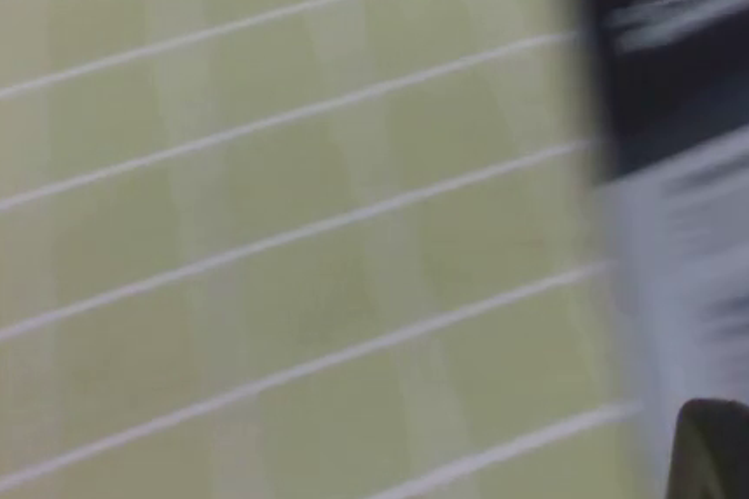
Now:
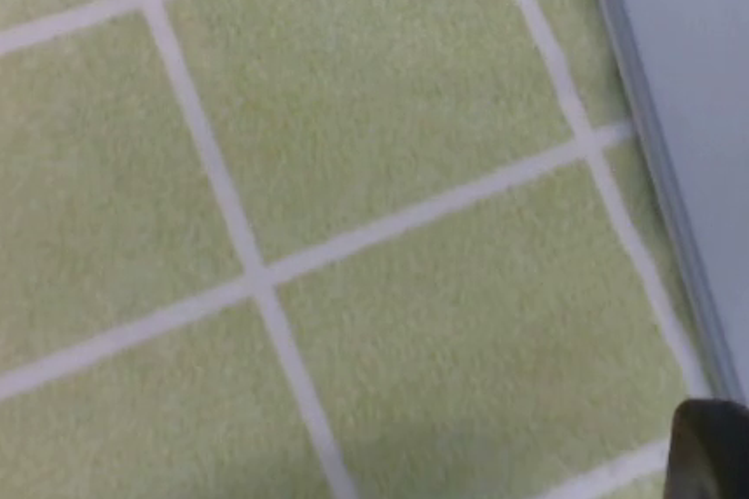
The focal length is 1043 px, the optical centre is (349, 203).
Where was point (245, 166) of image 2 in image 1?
[440, 290]
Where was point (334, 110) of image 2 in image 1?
[484, 265]
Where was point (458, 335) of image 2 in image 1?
[551, 368]
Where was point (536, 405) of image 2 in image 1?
[594, 402]
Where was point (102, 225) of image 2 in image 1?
[372, 316]
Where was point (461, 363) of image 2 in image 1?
[553, 381]
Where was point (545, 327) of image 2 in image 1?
[597, 365]
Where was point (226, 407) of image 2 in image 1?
[433, 398]
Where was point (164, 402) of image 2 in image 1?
[403, 395]
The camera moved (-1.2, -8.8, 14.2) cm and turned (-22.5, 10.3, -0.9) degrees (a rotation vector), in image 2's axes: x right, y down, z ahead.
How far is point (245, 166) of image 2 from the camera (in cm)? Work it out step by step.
In image 1: (440, 290)
Lens distortion: small
Without the rotation = (440, 290) rotated by (22.5, -10.3, 0.9) degrees = (251, -132)
Disparity in y = -132 - 166 = -298 px
Pixels from centre = -132 - 203 = -335 px
Depth = (focal length × move down - pixels from centre × move ahead) / disparity = (1043 × (-8.8) - (-335) × 14.2) / (-298) = (-9178.4 - (-4757)) / (-298) = -4421.4 / (-298) = 14.8 cm
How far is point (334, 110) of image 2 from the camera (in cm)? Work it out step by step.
In image 1: (484, 265)
Lens distortion: small
Without the rotation = (484, 265) rotated by (22.5, -10.3, 0.9) degrees = (298, -157)
Disparity in y = -157 - 110 = -267 px
Pixels from centre = -157 - 203 = -360 px
Depth = (focal length × move down - pixels from centre × move ahead) / disparity = (1043 × (-8.8) - (-360) × 14.2) / (-267) = (-9178.4 - (-5112)) / (-267) = -4066.4 / (-267) = 15.2 cm
